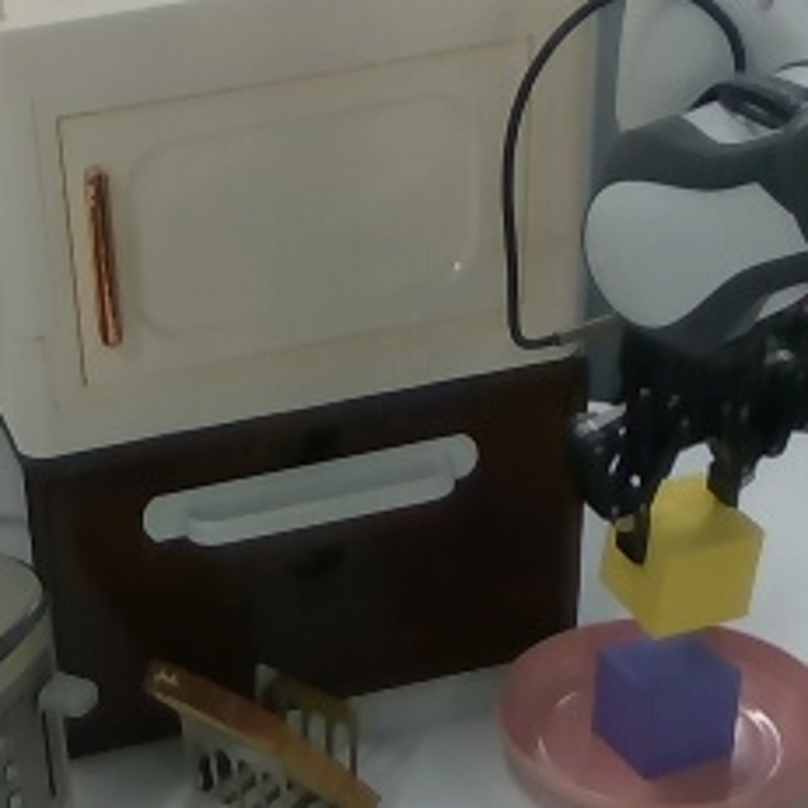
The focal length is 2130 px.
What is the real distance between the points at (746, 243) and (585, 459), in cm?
27.3
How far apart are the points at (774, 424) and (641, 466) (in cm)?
8.1
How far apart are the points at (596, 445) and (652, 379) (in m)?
0.045
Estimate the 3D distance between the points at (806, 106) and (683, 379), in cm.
20.6
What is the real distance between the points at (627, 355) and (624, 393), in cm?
2.7
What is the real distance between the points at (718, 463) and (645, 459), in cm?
6.4
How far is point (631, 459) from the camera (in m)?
1.161
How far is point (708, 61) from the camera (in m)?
0.972
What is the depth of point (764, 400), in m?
1.171
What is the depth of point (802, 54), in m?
0.942
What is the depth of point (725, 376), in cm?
109.3
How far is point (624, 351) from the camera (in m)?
1.118
